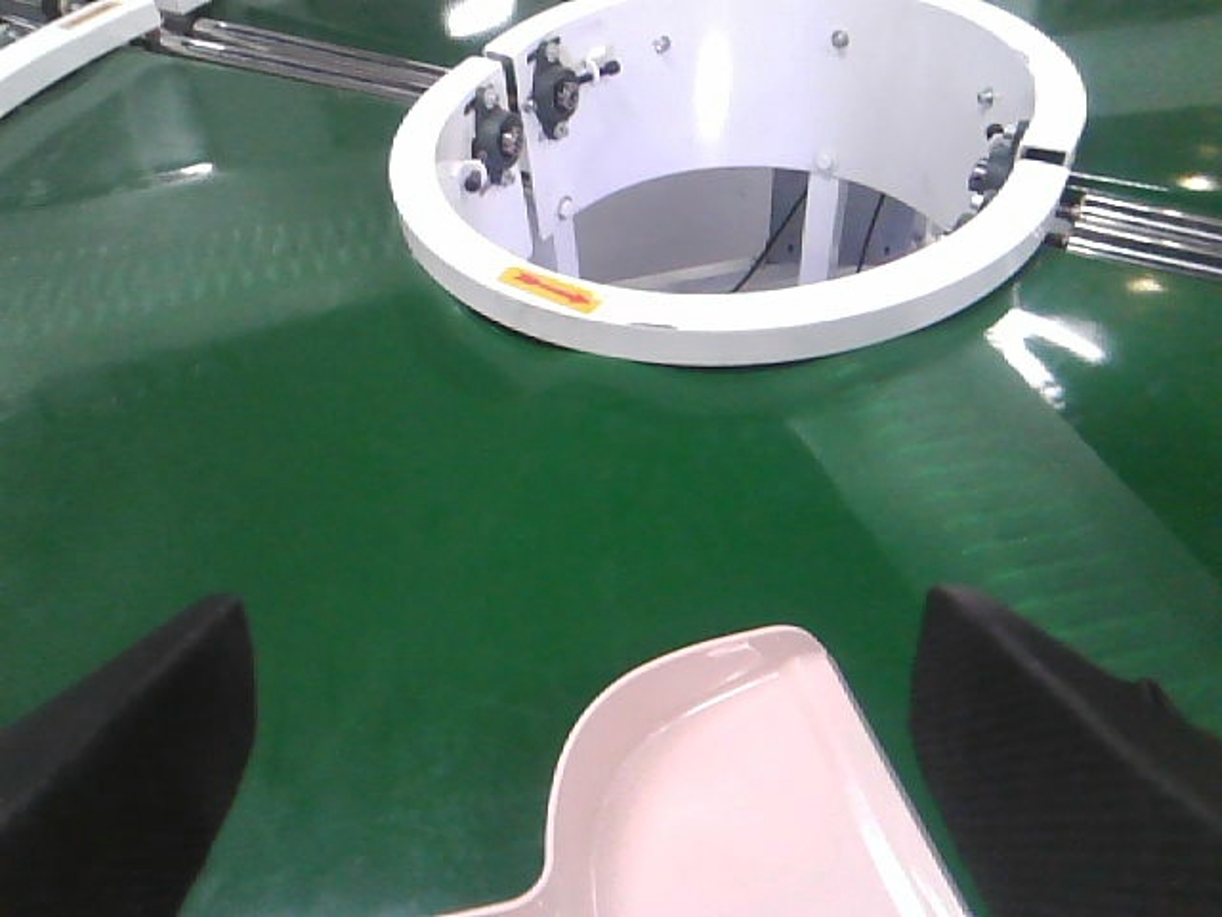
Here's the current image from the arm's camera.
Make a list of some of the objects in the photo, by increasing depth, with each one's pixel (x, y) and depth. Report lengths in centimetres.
white ring-shaped frame: [936, 281]; 63.7 cm
metal rail: [1098, 226]; 73.0 cm
metal rail: [214, 41]; 113.8 cm

